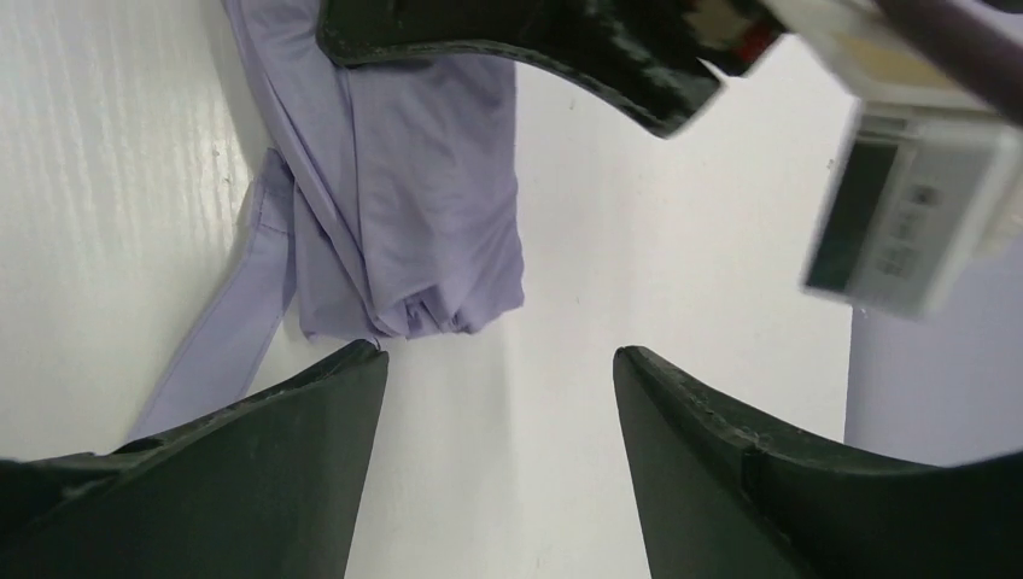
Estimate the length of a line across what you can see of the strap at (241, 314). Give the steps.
Physical span ≈ 2.5 cm
Edges: (212, 300), (275, 331)
Apparent span = sqrt((275 - 212)^2 + (331 - 300)^2) = 70 px
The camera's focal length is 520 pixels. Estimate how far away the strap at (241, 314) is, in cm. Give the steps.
Distance = focal length * physical span / apparent span = 520 * 2.5 / 70 = 18.6 cm
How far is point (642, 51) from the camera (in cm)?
9.9
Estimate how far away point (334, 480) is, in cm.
10.7
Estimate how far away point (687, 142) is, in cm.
35.0
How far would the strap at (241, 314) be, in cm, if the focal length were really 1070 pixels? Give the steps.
Distance = focal length * physical span / apparent span = 1070 * 2.5 / 70 = 38.2 cm
